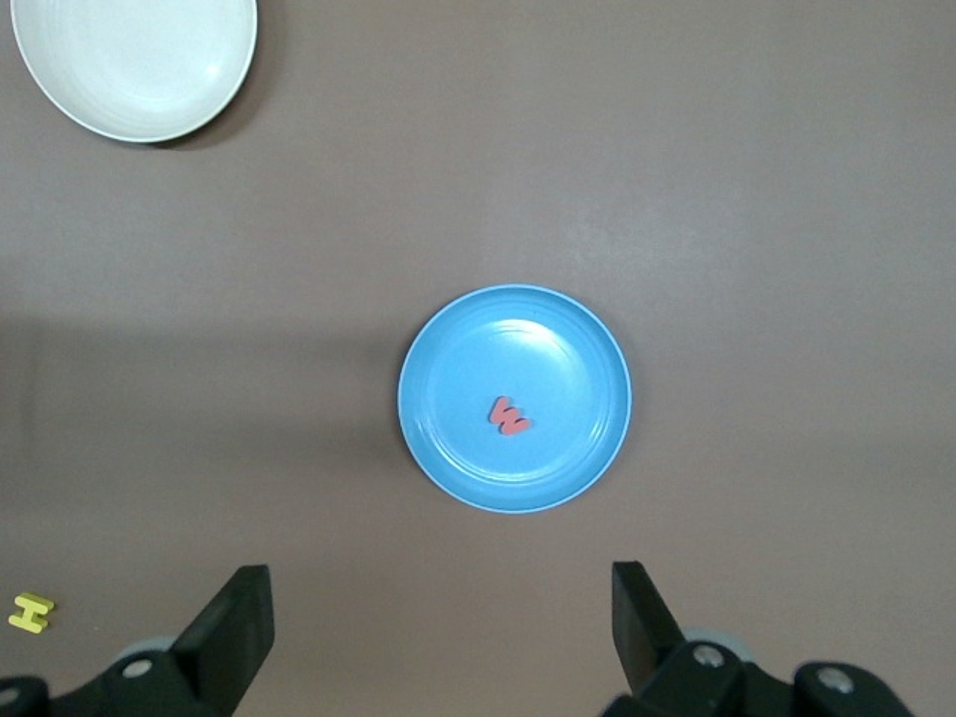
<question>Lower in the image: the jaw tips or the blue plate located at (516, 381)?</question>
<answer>the jaw tips</answer>
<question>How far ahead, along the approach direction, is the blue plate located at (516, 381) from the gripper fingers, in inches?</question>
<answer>13.6</answer>
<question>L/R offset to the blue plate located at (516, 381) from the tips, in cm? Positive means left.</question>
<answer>-4.5</answer>
